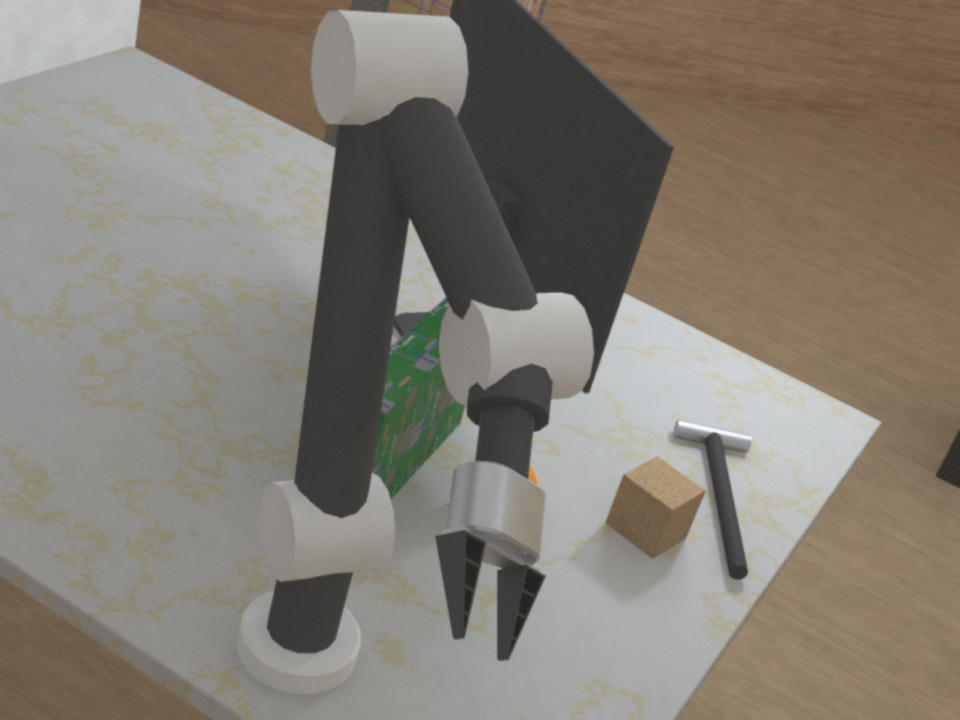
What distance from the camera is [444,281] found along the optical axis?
1330 millimetres

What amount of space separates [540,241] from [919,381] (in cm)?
233.2

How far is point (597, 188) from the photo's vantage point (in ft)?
6.029

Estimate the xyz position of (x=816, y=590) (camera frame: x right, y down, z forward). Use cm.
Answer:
(71.4, 48.9, 312.5)

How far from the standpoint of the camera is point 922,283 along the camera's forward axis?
4.529 meters

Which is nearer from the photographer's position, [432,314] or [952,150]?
[432,314]

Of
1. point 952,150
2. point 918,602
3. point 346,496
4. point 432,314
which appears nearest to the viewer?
point 346,496

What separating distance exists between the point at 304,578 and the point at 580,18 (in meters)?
3.937

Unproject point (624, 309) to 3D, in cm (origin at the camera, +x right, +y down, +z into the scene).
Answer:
(23.6, -8.3, 240.8)

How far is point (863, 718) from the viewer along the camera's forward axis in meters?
2.828

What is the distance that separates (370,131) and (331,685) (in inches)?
23.87

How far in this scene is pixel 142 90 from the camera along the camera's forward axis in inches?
104.27

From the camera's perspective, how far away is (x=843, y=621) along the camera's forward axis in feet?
10.040

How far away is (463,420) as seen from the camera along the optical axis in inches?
80.16

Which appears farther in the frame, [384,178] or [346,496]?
[346,496]

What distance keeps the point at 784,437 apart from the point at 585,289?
0.501 meters

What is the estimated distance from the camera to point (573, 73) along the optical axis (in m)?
1.871
